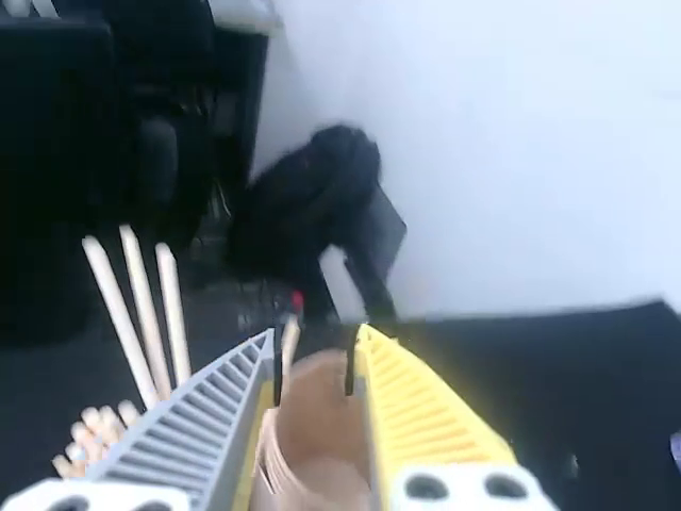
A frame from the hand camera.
* **sensor-to-spot at pixel (48,213) distance:** 55.8 centimetres
* **the spot at pixel (61,47)–the spot at pixel (321,231) distance:** 84.2 centimetres
* **the spot at pixel (321,231) range from camera:** 123.2 centimetres
